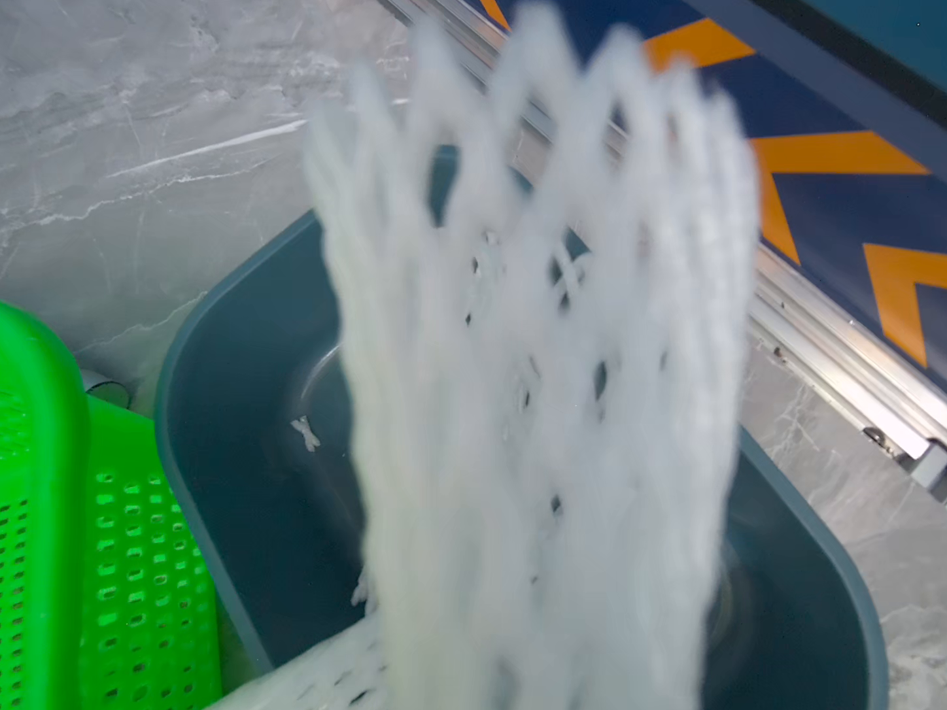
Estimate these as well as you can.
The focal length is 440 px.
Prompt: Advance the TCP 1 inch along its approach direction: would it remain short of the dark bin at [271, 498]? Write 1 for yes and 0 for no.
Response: 1

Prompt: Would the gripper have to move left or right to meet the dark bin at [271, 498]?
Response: left

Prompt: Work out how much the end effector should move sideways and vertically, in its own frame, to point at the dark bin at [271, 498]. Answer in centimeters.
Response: 10.8 centimeters to the left, 3.7 centimeters down

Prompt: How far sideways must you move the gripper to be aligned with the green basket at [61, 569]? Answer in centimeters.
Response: 12.8 centimeters to the left

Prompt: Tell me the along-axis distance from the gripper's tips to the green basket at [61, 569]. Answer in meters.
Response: 0.021 meters

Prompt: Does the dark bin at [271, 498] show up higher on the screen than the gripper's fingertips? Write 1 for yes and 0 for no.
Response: 1

